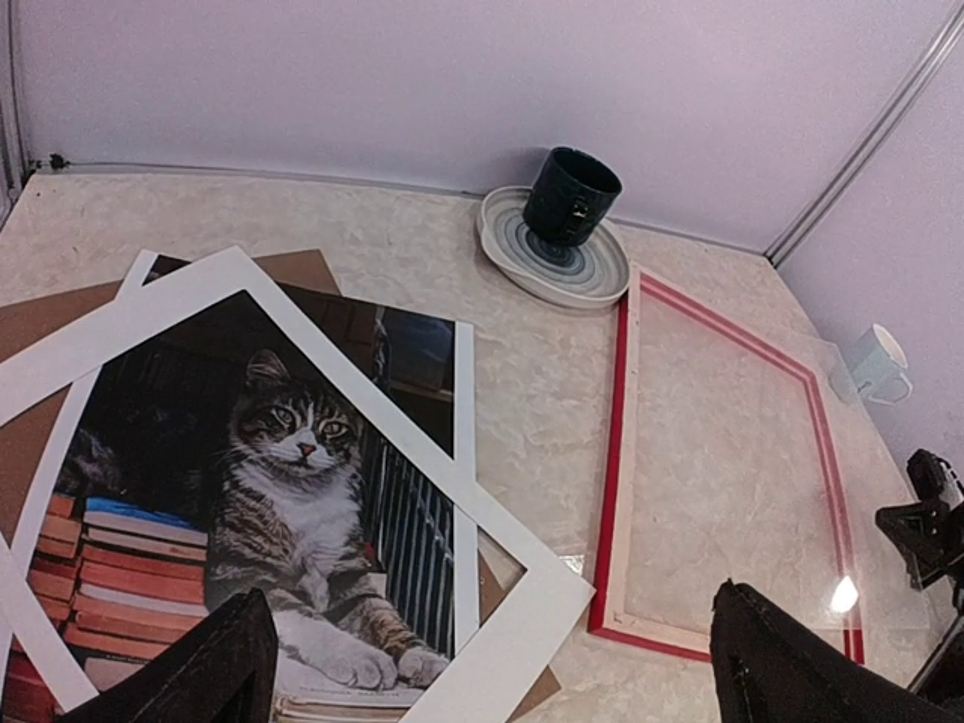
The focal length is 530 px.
The span of the dark cup from edge to edge is eight centimetres.
For the dark cup versus the white mug, the deeper object is the white mug.
